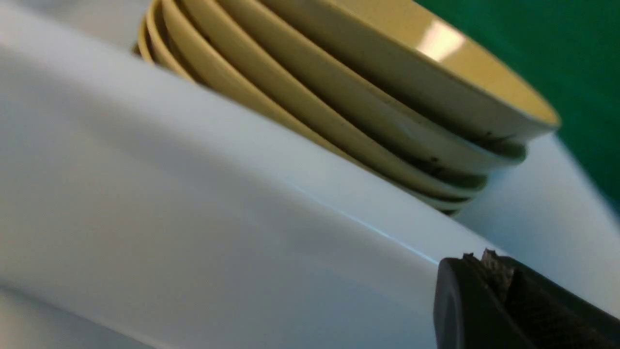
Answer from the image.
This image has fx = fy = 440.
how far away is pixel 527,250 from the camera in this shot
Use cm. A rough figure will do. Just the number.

34

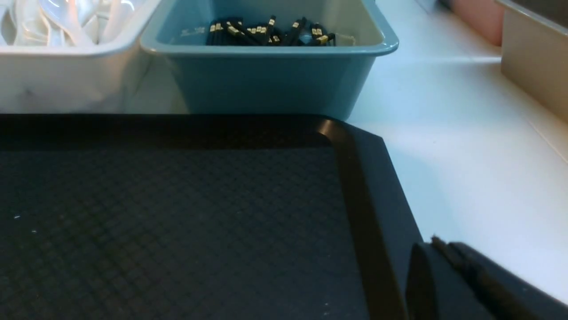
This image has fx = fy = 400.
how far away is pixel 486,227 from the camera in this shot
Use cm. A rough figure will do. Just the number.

31

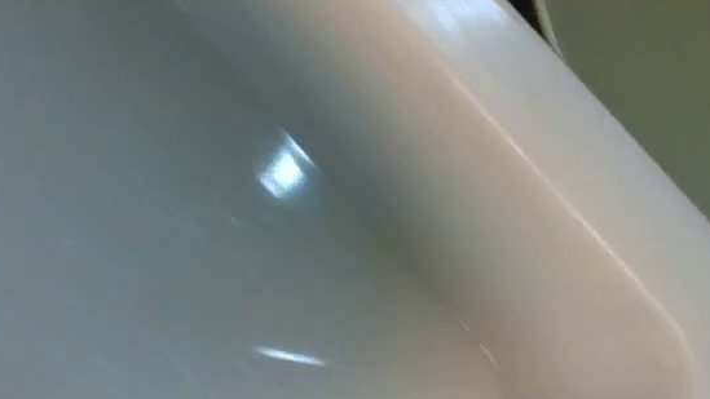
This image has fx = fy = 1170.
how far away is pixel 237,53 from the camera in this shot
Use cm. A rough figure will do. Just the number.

36

